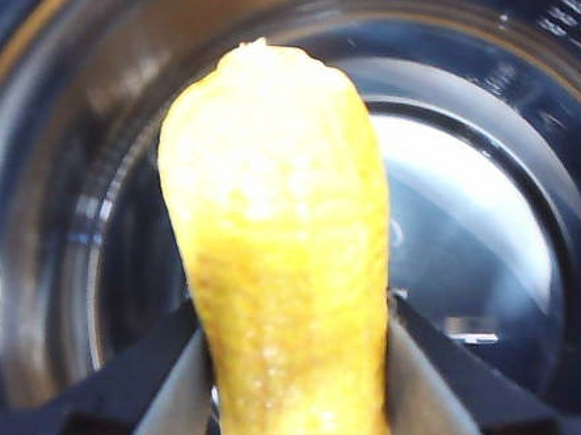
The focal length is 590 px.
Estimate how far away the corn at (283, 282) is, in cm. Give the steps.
Actual span ≈ 3.6 cm
Edge pixels: (193, 303), (388, 259)
Span in the image = √((388 − 193)² + (303 − 259)²) = 200 px
Distance from the camera = focal length × actual span ÷ span in the image = 590 × 3.6 ÷ 200 = 10.6 cm
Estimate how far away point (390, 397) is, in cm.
10.6
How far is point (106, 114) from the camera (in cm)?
16.8
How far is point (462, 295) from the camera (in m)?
0.209
